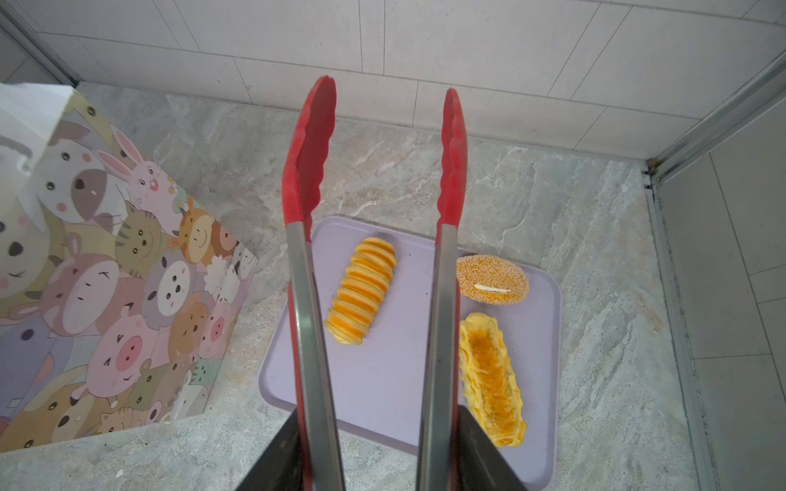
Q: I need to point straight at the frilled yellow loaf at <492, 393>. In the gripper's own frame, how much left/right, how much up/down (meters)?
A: 0.137 m right, 0.183 m down
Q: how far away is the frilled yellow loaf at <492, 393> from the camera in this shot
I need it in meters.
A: 0.323 m
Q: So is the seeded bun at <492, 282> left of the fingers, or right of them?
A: right
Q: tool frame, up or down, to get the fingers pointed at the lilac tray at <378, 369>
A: down
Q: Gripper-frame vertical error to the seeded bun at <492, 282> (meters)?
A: 0.095 m down
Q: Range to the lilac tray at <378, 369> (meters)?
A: 0.372 m
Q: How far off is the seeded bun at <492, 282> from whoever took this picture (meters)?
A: 0.363 m
